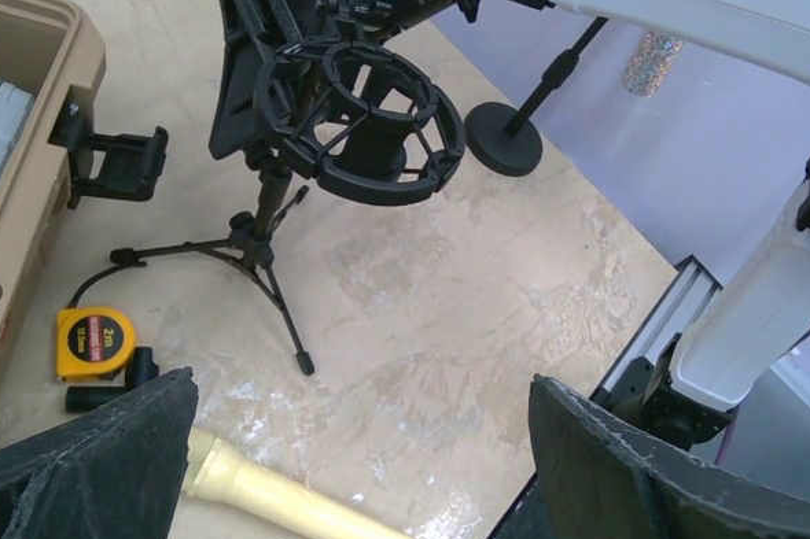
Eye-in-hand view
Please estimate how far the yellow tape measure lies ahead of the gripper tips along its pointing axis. 20.0 cm.
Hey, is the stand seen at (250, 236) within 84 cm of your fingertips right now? Yes.
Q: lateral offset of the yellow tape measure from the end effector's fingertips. Left by 22.4 cm.
